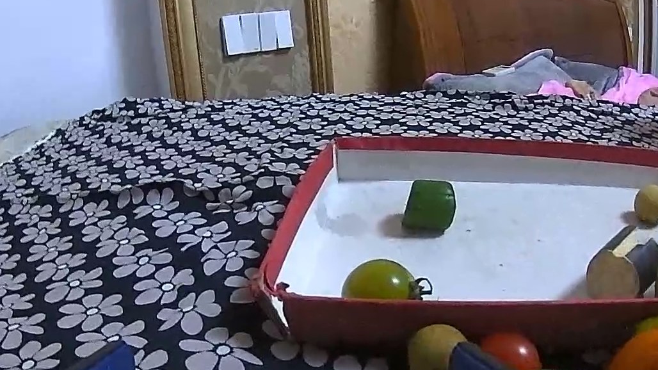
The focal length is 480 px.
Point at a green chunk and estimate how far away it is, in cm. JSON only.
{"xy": [428, 203], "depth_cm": 27.8}
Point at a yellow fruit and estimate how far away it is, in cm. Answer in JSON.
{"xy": [431, 356], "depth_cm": 17.1}
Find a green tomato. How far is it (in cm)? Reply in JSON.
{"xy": [381, 280], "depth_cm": 20.1}
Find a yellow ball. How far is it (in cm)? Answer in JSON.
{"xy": [651, 203], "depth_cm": 25.7}
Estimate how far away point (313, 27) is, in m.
1.075
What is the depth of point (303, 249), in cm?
26.4
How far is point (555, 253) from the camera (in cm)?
25.4
